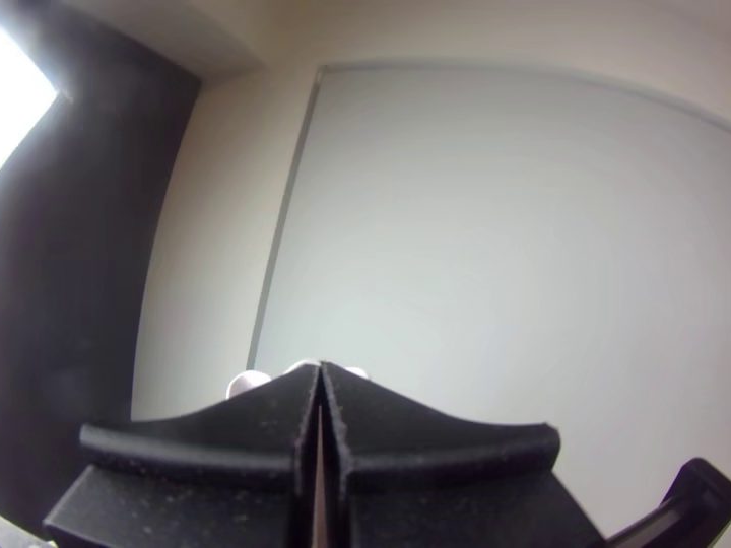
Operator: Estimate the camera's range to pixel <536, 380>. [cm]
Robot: 60 cm
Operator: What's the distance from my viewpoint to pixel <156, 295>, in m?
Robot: 1.06 m
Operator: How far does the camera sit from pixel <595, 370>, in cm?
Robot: 55 cm
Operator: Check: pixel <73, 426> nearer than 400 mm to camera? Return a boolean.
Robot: False
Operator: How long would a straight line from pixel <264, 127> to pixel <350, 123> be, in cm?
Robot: 29 cm
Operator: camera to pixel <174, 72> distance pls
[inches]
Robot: 37 in
